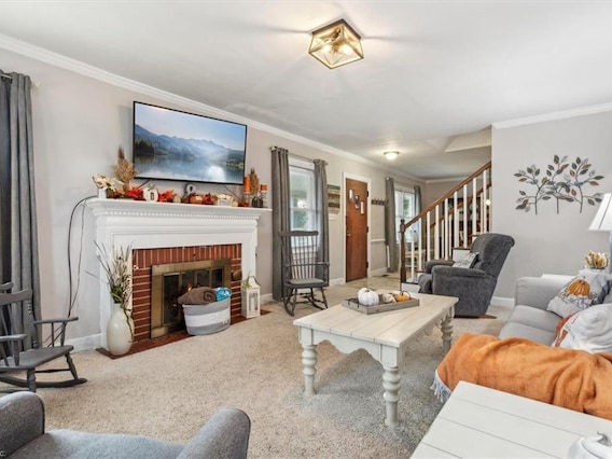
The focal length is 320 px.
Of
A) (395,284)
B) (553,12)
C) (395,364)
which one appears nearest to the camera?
(395,364)

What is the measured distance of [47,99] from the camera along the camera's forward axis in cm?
263

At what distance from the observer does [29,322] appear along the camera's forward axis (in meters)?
2.32

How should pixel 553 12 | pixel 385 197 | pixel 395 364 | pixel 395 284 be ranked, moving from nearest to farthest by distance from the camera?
1. pixel 395 364
2. pixel 553 12
3. pixel 395 284
4. pixel 385 197

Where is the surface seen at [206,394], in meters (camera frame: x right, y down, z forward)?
(-0.63, 1.04, 2.04)

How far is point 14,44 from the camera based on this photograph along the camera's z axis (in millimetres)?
2450

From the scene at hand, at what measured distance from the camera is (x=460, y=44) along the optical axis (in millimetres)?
2371

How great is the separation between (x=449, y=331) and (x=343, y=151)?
3930 millimetres

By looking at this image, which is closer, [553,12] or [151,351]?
[553,12]

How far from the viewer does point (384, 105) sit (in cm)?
359

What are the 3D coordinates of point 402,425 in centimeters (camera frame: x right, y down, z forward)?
(51, 103, 169)

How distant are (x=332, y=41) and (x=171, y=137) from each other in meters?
1.87

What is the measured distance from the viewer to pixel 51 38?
7.88 ft

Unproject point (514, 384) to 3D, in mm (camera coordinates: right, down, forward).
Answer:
(694, 514, 1056)

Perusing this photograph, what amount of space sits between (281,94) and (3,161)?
2339 millimetres

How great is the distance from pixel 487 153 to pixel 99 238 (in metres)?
6.21

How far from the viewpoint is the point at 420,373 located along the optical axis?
7.44ft

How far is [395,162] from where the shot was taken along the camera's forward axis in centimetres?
676

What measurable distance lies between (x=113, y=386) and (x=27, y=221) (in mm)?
1362

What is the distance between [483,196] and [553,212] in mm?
829

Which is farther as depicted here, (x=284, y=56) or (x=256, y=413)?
(x=284, y=56)

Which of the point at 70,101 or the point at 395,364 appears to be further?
the point at 70,101

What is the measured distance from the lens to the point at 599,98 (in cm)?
333
